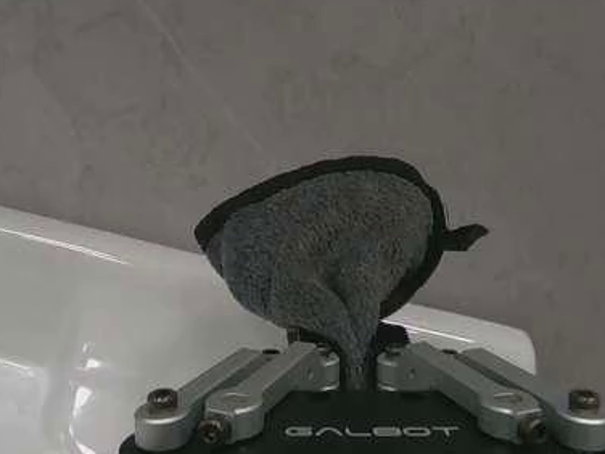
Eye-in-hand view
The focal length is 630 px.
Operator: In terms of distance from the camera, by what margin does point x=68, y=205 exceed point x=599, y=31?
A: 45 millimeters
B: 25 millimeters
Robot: A: 45 millimeters
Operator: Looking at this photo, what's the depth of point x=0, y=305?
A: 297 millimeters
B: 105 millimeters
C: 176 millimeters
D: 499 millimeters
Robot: A: 297 millimeters
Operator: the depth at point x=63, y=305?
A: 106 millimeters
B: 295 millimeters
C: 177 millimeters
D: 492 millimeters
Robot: B: 295 millimeters
